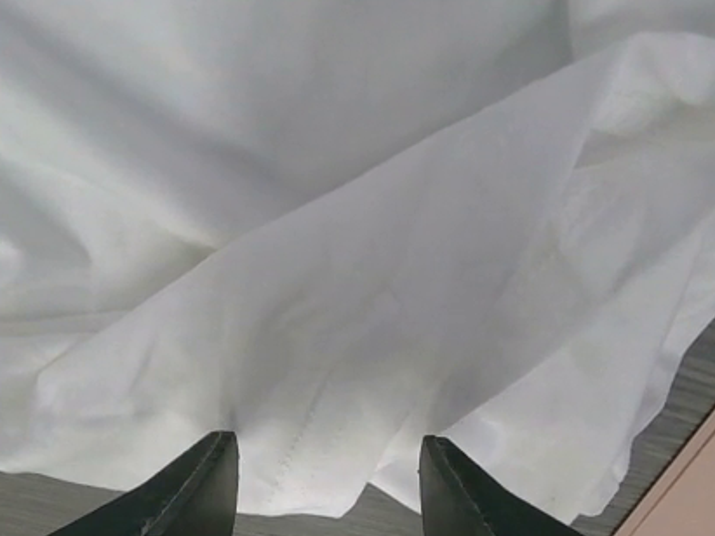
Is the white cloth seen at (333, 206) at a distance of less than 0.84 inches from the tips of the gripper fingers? no
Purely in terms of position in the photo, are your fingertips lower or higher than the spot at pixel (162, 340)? lower
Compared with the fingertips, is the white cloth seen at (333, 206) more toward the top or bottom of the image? top
